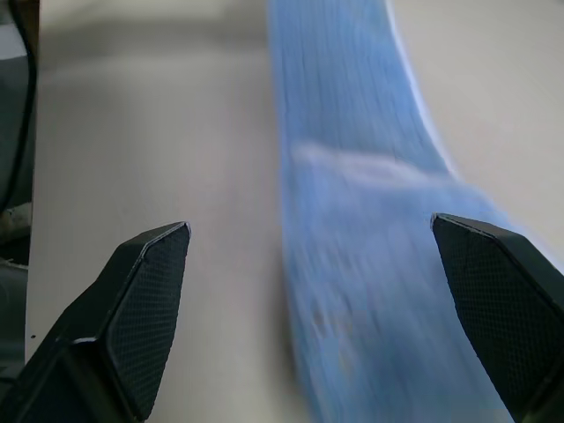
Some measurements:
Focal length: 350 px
Could you estimate how far the point at x=244, y=217 is from the camera?
173 millimetres
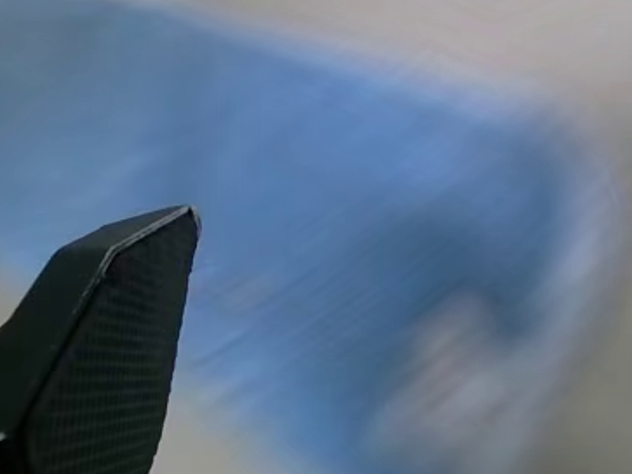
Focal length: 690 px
Could you estimate how far the point at x=164, y=246 is from the camera?
91 millimetres
